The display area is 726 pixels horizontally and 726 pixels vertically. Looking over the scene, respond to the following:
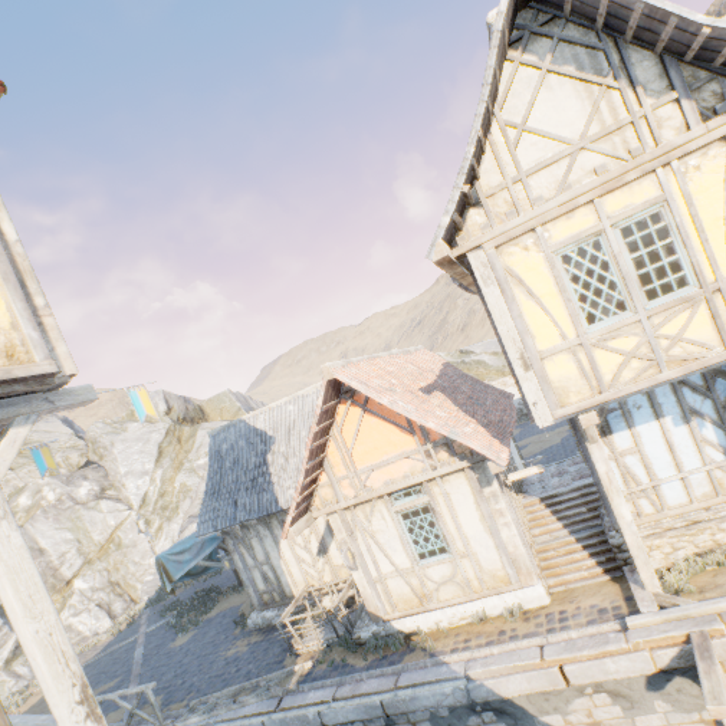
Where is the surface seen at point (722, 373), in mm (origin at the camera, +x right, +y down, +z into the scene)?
(6336, 201, 7732)

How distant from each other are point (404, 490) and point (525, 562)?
297 centimetres

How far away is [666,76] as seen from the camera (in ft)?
20.8

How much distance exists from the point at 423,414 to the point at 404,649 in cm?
536

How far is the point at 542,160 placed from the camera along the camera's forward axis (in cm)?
693

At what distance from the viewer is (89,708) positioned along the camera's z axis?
4219mm

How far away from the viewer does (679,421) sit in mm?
8358

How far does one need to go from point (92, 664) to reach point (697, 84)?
24.2m

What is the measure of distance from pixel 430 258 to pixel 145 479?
111ft

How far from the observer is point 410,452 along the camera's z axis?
9.73m

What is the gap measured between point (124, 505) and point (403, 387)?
30438 mm

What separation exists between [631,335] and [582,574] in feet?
18.6

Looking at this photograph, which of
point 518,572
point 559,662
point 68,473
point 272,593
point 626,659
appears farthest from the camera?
point 68,473

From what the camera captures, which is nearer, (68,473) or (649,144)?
(649,144)

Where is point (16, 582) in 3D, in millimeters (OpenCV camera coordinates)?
(-3122, 2013, 4217)

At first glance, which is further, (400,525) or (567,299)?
(400,525)

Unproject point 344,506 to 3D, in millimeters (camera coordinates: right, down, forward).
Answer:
(-401, 3326, 10323)

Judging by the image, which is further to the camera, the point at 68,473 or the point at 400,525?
the point at 68,473

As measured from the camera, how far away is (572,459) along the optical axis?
12.9m

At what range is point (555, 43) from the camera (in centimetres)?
673

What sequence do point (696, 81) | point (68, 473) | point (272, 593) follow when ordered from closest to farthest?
point (696, 81)
point (272, 593)
point (68, 473)

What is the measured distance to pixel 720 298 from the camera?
6.29m

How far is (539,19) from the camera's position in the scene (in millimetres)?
6788
